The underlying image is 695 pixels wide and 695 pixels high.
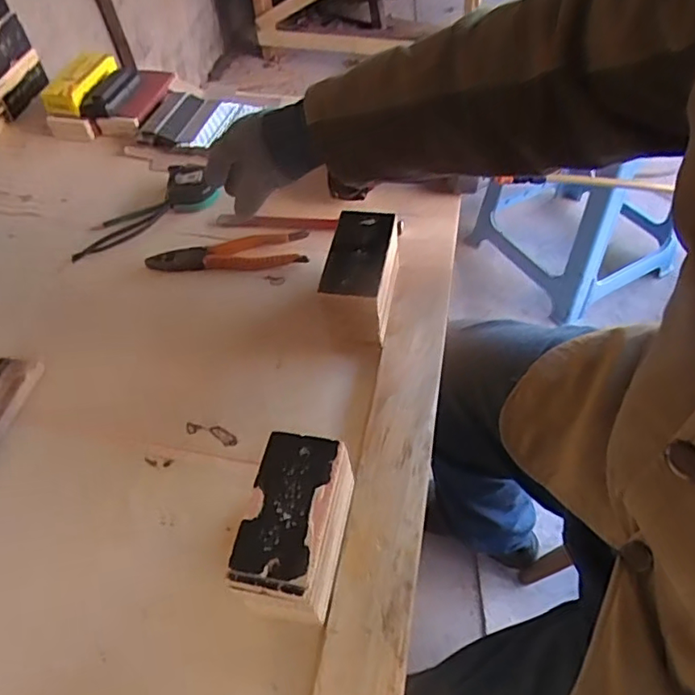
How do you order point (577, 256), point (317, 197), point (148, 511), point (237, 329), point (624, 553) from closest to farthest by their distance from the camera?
1. point (624, 553)
2. point (148, 511)
3. point (237, 329)
4. point (317, 197)
5. point (577, 256)

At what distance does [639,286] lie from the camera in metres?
1.370

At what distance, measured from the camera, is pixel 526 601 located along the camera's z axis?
3.214 ft

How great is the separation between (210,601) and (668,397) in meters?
0.362

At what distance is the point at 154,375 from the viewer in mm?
597

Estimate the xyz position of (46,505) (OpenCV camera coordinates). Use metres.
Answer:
(-0.266, 0.140, 0.503)

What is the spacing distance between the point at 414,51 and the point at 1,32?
24.96 inches

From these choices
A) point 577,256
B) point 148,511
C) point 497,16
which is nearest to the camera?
point 497,16

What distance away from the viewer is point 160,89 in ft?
2.784

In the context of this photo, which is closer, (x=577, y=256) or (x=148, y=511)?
(x=148, y=511)

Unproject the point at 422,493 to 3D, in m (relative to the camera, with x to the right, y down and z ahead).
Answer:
(0.064, 0.124, 0.485)

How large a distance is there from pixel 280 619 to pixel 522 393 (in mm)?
334

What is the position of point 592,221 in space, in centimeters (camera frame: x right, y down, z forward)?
(53.4, -27.6, 123.6)

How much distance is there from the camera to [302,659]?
418 millimetres

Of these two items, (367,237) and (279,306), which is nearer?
(367,237)

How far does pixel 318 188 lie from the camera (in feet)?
2.349

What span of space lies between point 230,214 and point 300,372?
251 mm

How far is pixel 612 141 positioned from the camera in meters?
0.435

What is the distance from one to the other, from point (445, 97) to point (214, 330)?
338 mm

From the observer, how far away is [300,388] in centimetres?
58.6

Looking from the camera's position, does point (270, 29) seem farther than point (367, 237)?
Yes

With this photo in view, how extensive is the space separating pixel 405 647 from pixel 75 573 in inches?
10.78

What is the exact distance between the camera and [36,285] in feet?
2.217
